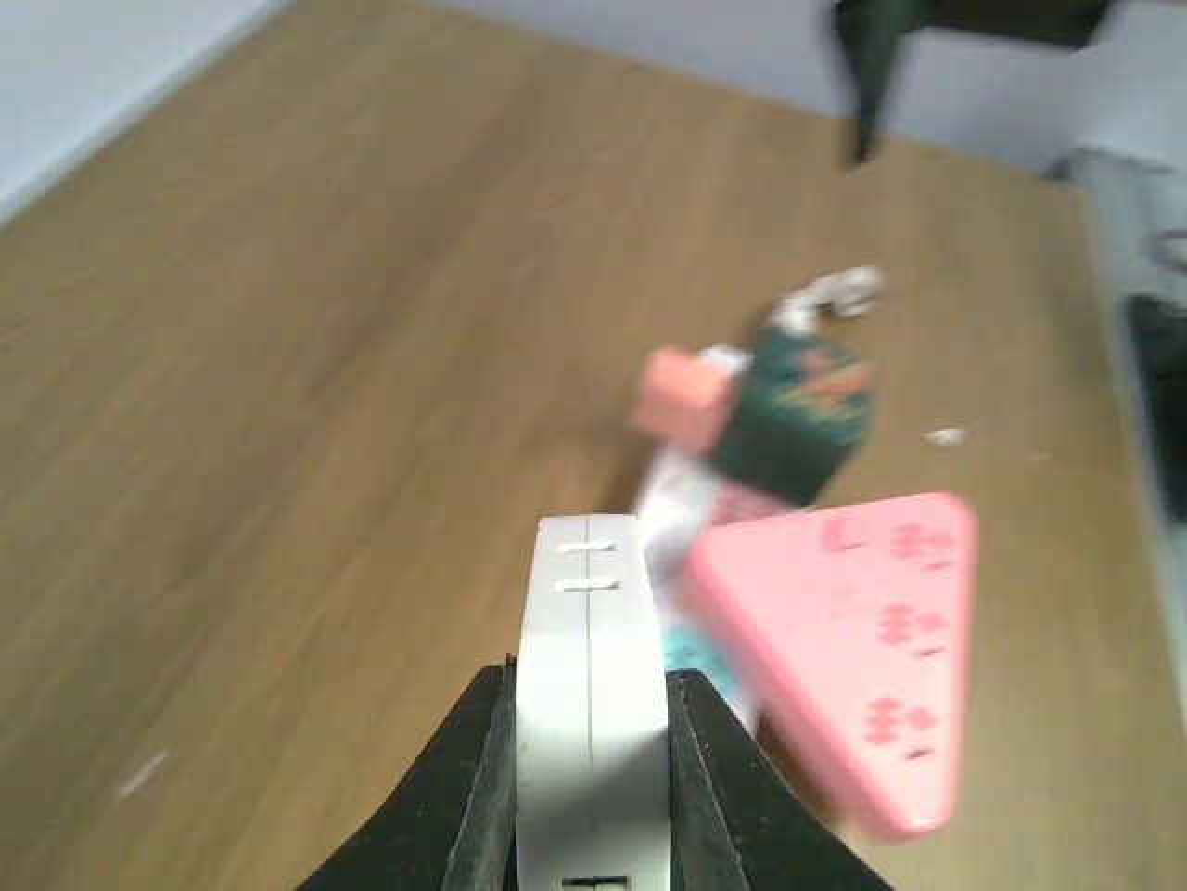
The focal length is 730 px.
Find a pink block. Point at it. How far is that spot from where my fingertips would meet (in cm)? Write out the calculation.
Where the fingertips would meet: at (596, 714), depth ≈ 9.5 cm
Pink block: at (839, 607), depth ≈ 29.4 cm
Forward = object depth - fingertip depth = 29.4 - 9.5 = 19.9 cm
Right of the fingertips ≈ 10.0 cm
Down from the fingertips ≈ 2.9 cm
Total distance = √(forward² + right² + down²) = √(19.9² + 10.0² + 2.9²) = 22.5 cm
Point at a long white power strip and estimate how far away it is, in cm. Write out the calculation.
Pixel: (590, 695)
Edge pixels: (516, 702), (666, 702)
Span in pixels = 666 - 516 = 150 px
True span ≈ 1.6 cm
Distance = focal length × true span / span in pixels = 730 × 1.6 / 150 = 7.8 cm
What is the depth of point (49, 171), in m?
0.460
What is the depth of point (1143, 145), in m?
0.636
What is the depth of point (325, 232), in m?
0.465
